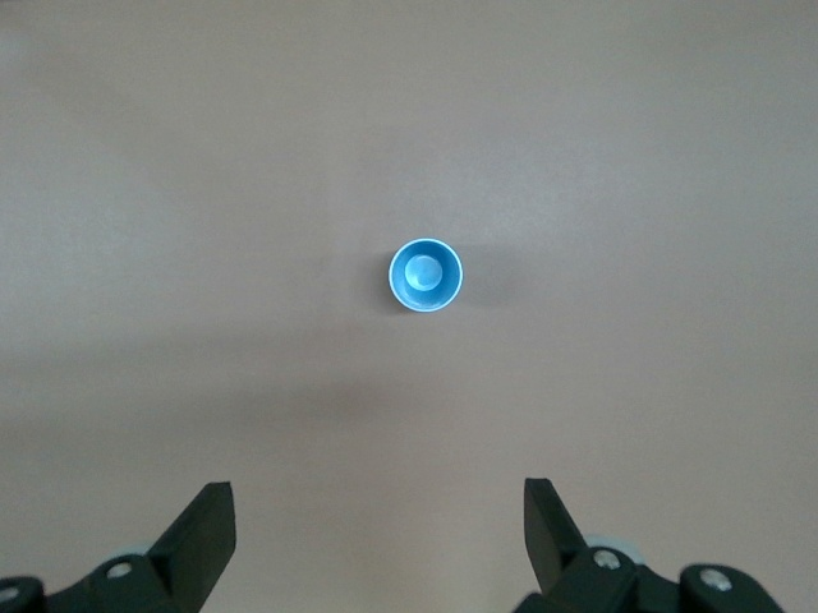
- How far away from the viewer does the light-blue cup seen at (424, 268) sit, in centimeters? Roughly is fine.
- 62 centimeters
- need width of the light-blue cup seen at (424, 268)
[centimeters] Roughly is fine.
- 9 centimeters
